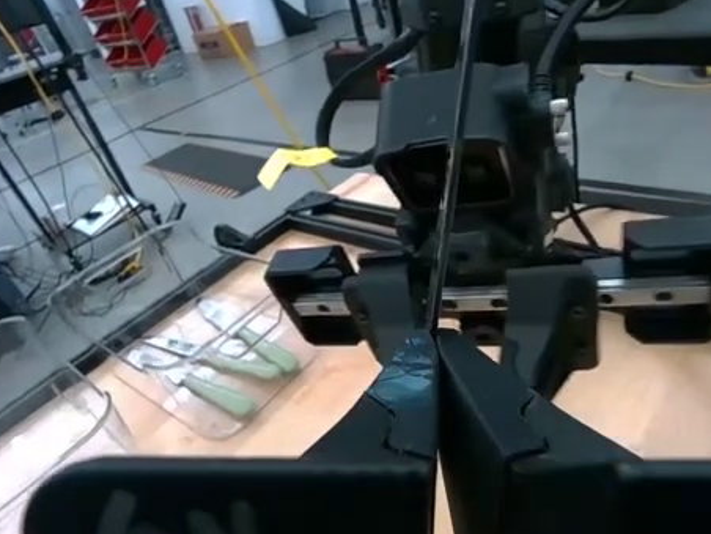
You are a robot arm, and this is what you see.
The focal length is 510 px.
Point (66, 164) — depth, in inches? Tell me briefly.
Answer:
The camera sees point (66, 164) at a depth of 137.9 inches.
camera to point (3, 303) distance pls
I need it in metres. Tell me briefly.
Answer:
From the lens, point (3, 303) is about 2.356 metres away.
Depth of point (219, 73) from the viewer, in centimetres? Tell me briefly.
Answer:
The z-distance from the camera to point (219, 73) is 551.9 centimetres.
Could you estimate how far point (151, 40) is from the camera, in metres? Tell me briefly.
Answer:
Seen from the camera, point (151, 40) lies at a depth of 5.675 metres.
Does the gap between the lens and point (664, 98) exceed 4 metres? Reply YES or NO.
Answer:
NO
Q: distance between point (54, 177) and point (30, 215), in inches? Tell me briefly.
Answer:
In the real scene, point (54, 177) and point (30, 215) are separated by 17.9 inches, point to point.
